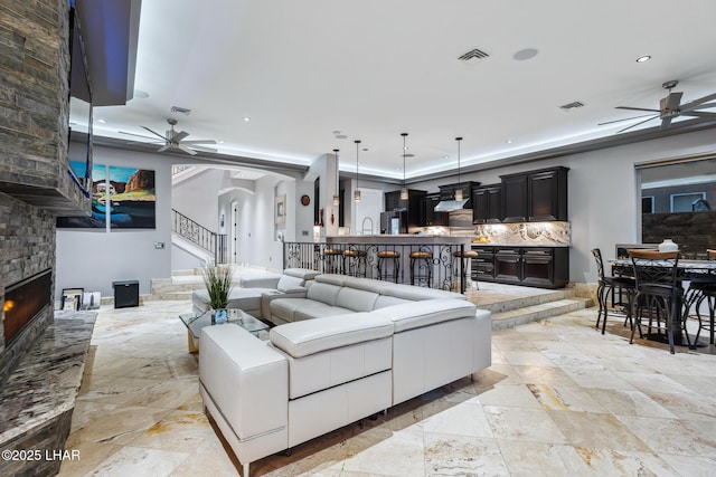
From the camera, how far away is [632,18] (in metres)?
3.09

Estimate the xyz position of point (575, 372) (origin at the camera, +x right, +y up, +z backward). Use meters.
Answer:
(2.19, -1.35, -3.43)

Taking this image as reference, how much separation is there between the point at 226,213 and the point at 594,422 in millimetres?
15059

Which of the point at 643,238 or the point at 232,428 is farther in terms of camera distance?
the point at 643,238

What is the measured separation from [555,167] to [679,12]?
4344 mm

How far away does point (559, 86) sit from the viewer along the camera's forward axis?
4.51 m

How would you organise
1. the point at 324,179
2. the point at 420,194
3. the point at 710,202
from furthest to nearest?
the point at 420,194
the point at 324,179
the point at 710,202

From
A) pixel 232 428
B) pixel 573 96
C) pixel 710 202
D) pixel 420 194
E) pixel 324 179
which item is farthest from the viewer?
pixel 420 194

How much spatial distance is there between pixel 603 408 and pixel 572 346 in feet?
5.66

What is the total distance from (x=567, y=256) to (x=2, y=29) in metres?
8.41

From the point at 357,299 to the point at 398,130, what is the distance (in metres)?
3.67

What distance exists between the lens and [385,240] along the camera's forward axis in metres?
5.82

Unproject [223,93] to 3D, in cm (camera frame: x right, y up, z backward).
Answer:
(-189, 204, -477)

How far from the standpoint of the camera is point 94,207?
6504 mm

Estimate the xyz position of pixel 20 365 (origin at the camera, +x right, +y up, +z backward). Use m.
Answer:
(-2.39, -0.90, -2.41)

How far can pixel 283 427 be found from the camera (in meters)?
1.92

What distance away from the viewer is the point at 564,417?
2.54 meters

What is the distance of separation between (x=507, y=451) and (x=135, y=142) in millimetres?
7478

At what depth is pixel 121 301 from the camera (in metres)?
6.39

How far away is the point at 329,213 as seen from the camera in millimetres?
8016

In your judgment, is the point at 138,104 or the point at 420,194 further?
the point at 420,194

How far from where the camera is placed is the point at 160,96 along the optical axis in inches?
191

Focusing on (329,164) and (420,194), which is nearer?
(329,164)
